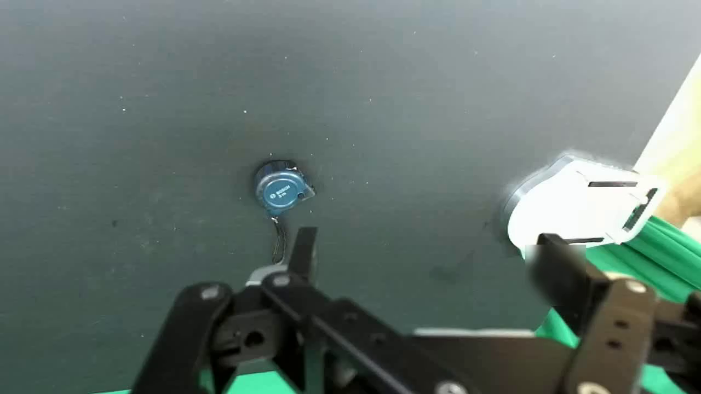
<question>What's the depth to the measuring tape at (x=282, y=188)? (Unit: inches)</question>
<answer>18.6 inches</answer>
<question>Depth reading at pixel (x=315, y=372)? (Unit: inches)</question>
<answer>3.9 inches</answer>
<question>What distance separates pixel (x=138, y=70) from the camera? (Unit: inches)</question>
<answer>15.7 inches</answer>
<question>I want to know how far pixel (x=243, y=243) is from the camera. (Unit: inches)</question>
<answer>21.5 inches</answer>
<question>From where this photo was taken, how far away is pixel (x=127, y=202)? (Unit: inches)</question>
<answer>18.6 inches</answer>
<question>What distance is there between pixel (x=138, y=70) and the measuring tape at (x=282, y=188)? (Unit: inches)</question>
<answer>7.4 inches</answer>
